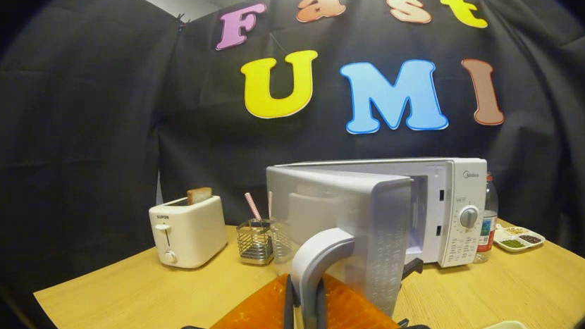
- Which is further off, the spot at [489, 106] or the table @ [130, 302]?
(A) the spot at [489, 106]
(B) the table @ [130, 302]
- (A)
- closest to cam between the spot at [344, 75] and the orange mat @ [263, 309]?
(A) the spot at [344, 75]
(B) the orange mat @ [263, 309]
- (B)
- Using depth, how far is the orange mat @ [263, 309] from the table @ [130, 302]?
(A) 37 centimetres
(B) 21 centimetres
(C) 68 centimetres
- (A)
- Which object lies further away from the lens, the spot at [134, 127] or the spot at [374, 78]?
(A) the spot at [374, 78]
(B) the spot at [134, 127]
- (B)
